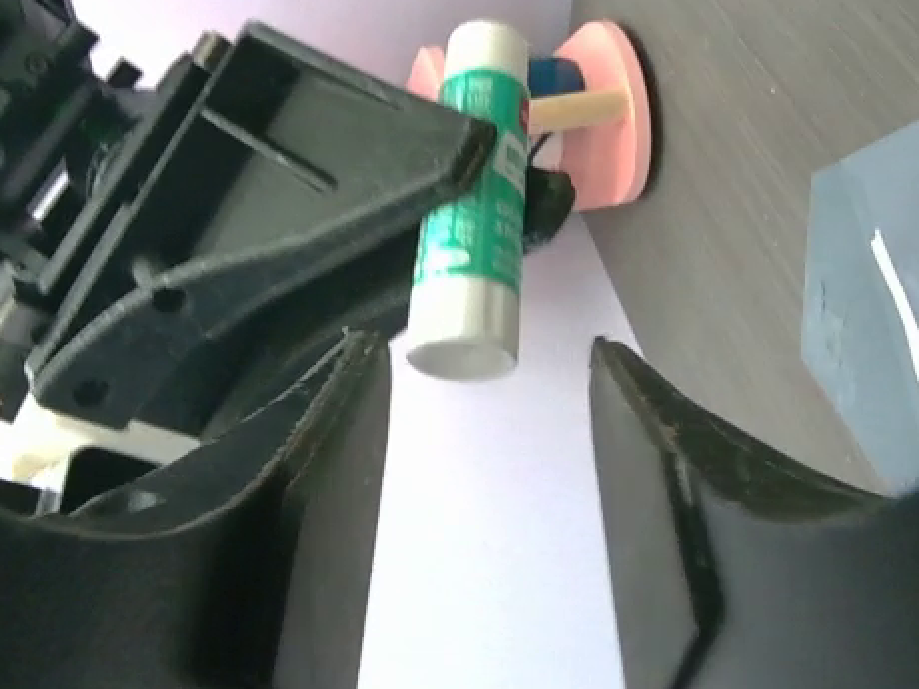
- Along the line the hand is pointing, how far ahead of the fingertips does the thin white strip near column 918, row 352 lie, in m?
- That'd be 0.145 m.
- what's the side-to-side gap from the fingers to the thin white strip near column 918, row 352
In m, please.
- From here, 0.224 m right.
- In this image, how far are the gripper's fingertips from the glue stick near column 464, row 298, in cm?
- The gap is 2.4 cm.
